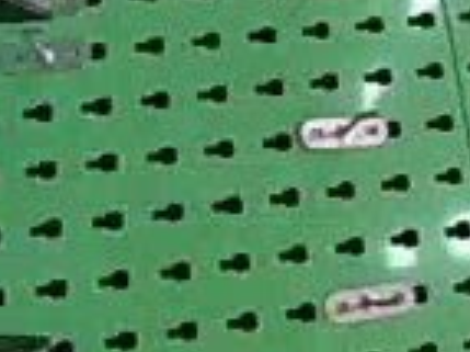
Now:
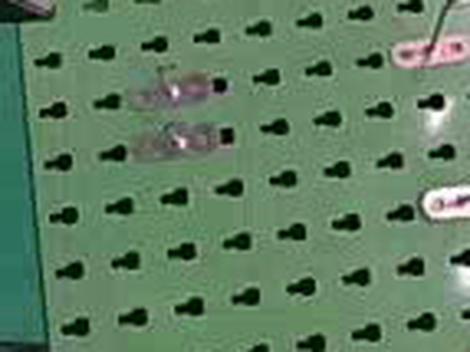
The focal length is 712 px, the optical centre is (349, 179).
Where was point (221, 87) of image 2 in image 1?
[95, 0]
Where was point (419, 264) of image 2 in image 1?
[293, 195]
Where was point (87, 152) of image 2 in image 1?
out of view
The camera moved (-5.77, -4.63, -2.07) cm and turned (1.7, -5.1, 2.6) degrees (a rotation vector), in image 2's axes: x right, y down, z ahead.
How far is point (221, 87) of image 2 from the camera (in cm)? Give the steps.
Same point in image 1: (95, 0)
Lens distortion: small
Corrected for the turn = (95, 0) rotated by (-1.7, 5.1, -2.6) degrees = (159, 37)
Shift in x = 159 - 221 = -62 px
Pixels from centre = 159 - 349 = -190 px
Depth = (focal length * move right - pixels from centre * move ahead) / shift = (712 * (-5.77) - (-190) * (-2.07)) / (-62) = (-4108.24 - 393.3) / (-62) = -4501.54 / (-62) = 72.6 cm
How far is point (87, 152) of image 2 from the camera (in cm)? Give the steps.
Same point in image 1: out of view, so can't triangulate
Estimated depth: about 67.7 cm
